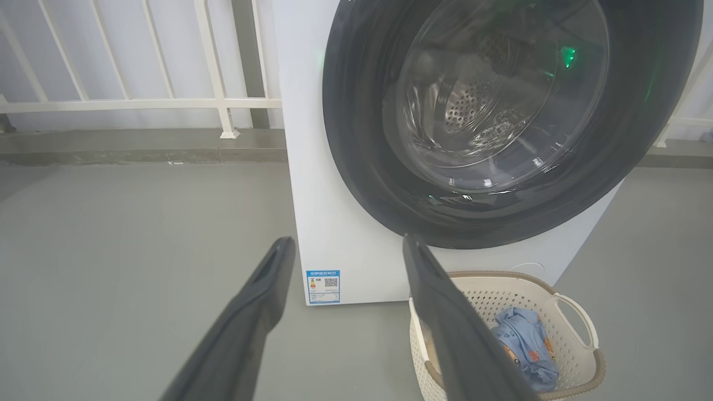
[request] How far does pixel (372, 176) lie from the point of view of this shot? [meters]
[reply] About 0.389 metres.
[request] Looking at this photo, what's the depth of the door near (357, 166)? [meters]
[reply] Depth: 0.377 metres.
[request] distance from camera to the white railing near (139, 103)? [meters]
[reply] The depth is 1.077 metres.
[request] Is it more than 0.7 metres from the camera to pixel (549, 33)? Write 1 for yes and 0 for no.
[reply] 0
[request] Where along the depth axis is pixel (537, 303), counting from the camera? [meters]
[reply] Somewhere near 0.526 metres.
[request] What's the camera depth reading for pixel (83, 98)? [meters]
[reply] Somewhere near 1.030 metres.
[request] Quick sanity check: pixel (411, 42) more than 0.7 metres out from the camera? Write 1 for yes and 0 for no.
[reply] 0
